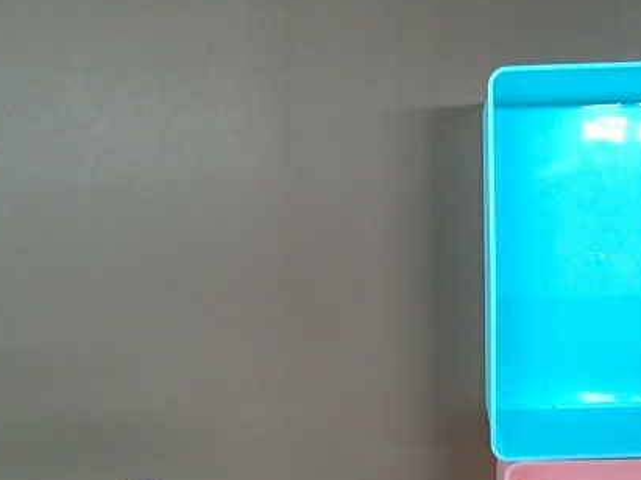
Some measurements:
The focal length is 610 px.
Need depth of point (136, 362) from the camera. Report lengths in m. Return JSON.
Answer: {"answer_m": 0.618}
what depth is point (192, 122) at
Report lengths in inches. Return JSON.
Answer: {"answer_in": 23.6}
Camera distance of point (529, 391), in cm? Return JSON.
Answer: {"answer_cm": 56.5}
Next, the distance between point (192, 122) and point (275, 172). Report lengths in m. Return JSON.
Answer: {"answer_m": 0.092}
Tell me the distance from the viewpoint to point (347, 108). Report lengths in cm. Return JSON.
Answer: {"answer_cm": 58.0}
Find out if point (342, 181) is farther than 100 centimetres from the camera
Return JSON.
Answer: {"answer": false}
